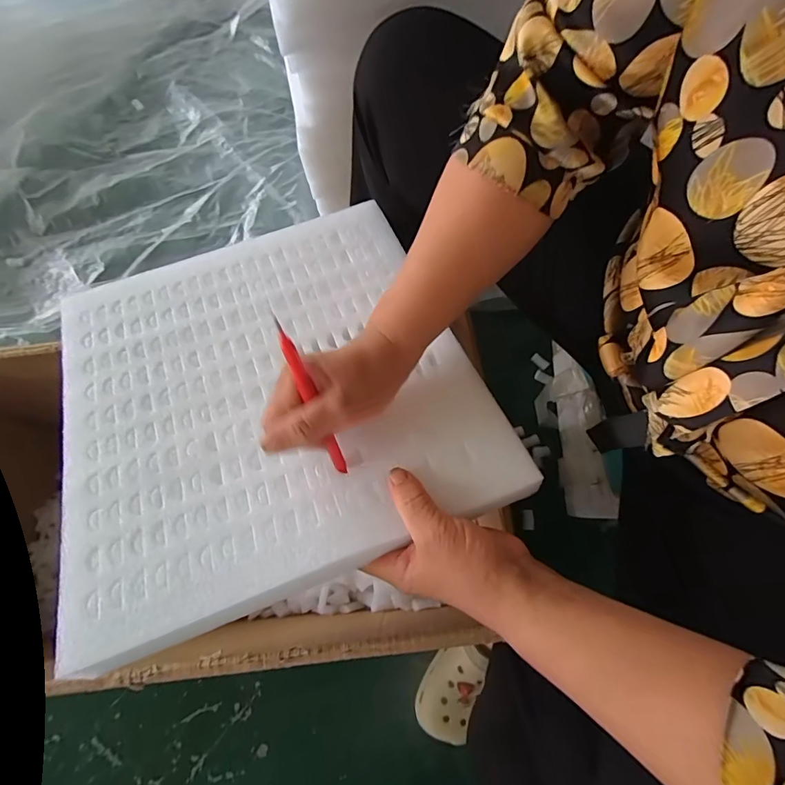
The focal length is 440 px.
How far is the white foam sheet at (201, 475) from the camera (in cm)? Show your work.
Edge pixels: (54, 673), (539, 472)
True size ≈ 44.7 cm
Size in the image = √((539 - 54)² + (673 - 472)²) = 525 px
Distance = focal length · true size / size in the image = 440 · 44.7 / 525 = 37.5 cm
